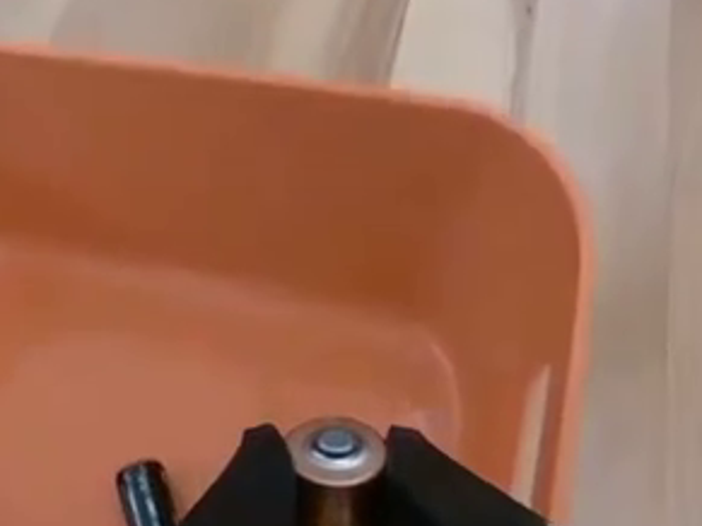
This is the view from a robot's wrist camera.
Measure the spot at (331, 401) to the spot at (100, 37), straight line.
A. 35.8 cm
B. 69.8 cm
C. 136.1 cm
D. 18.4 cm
D
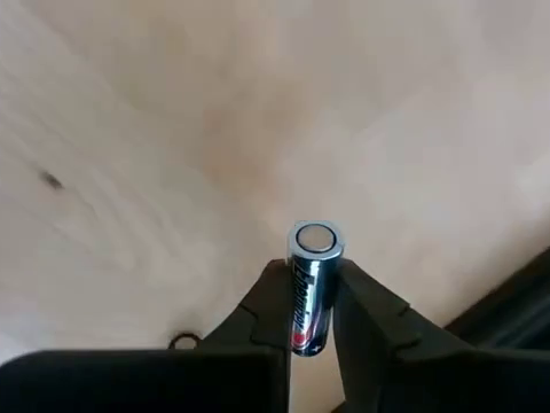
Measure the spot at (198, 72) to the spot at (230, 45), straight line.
1.2 cm
